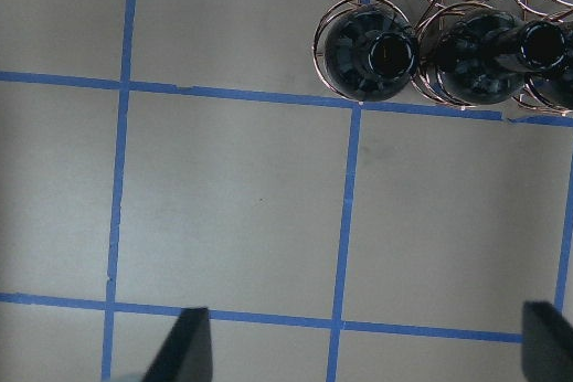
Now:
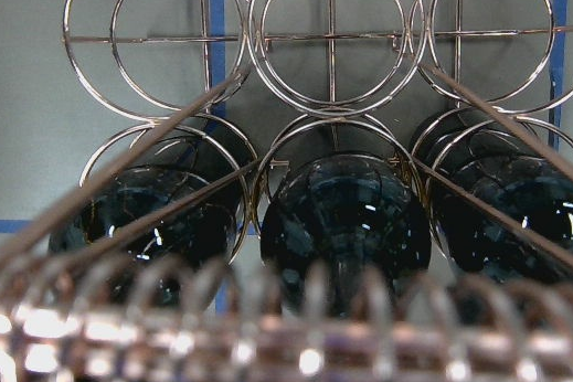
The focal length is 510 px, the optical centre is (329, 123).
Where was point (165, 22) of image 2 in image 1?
out of view
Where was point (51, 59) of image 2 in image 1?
out of view
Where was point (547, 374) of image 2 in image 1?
moved
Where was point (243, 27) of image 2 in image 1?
out of view
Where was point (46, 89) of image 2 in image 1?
out of view
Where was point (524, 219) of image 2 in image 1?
out of view
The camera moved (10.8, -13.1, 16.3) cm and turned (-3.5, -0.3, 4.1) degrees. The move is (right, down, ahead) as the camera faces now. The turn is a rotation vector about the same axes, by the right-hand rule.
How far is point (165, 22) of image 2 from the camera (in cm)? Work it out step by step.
Same point in image 1: out of view, so can't triangulate
Depth by eye ≈ 35.1 cm
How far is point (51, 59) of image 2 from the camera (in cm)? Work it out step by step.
Same point in image 1: out of view, so can't triangulate
Depth by eye ≈ 35.4 cm
